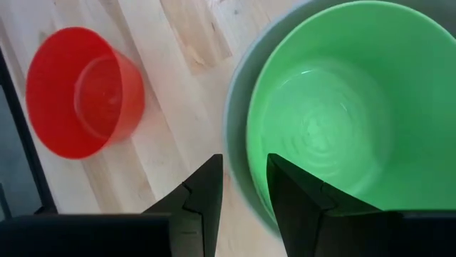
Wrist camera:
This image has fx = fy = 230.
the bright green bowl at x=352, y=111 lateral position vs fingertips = right: 2.6 inches
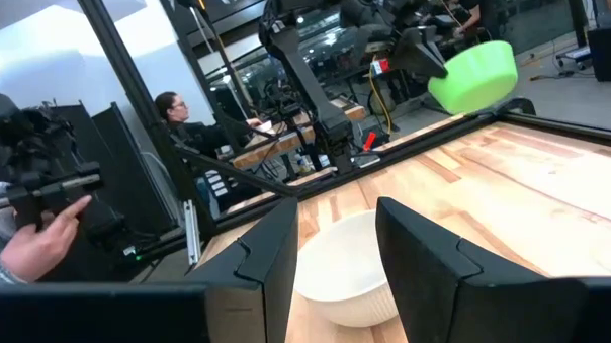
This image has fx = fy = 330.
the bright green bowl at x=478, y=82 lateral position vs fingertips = right: 7.8 inches
